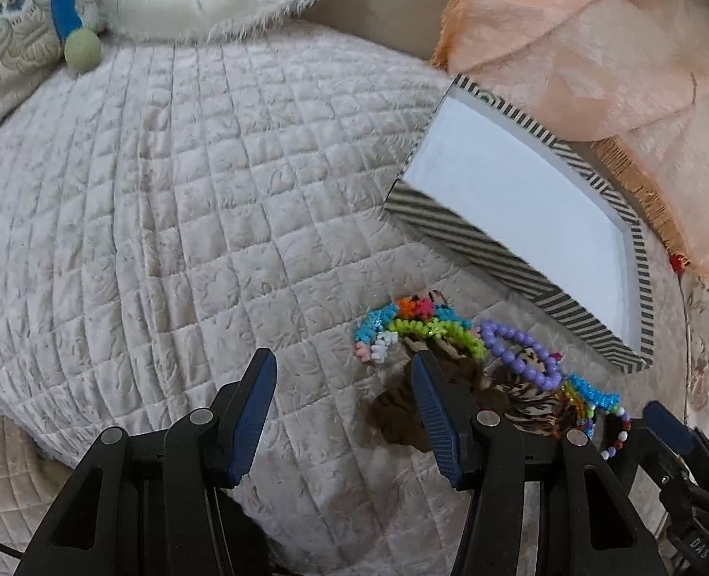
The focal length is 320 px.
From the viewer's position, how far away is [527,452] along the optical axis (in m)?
0.068

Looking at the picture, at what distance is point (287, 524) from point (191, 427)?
12.6 cm

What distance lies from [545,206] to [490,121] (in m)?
0.128

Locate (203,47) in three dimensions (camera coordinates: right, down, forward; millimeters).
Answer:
(-182, -296, 271)

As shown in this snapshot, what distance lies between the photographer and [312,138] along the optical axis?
249 millimetres

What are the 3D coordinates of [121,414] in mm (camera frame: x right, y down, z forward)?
(-140, 78, 143)

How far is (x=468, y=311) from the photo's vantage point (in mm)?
220

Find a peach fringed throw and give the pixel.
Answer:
[603,49]

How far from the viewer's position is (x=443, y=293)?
220 mm

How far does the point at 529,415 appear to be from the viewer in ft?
0.536

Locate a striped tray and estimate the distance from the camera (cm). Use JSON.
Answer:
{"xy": [449, 223], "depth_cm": 21.4}

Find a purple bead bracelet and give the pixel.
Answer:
(522, 352)

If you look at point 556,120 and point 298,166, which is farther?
point 556,120

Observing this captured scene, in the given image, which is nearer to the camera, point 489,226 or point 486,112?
point 489,226

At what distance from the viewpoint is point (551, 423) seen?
161mm

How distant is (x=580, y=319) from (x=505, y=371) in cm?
10.6

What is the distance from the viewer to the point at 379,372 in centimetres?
18.6

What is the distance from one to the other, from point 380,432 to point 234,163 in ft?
0.708

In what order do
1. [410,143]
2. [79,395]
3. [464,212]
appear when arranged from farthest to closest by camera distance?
[410,143] → [464,212] → [79,395]

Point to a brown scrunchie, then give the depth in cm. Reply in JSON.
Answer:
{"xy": [398, 409], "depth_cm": 16.0}

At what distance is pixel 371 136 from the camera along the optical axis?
0.872ft
